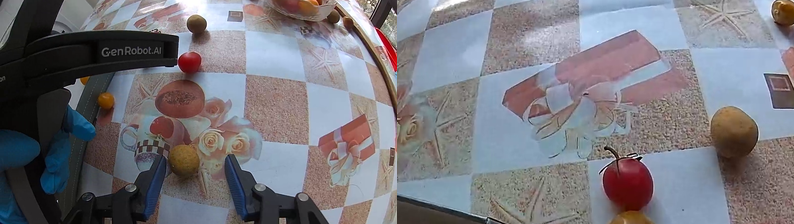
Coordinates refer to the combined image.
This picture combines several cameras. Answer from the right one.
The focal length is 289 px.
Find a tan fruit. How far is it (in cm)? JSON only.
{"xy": [732, 132], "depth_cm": 12.7}
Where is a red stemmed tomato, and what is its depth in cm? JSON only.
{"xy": [627, 182], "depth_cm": 12.1}
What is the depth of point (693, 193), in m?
0.138
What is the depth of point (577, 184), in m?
0.138
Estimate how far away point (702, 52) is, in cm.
16.6
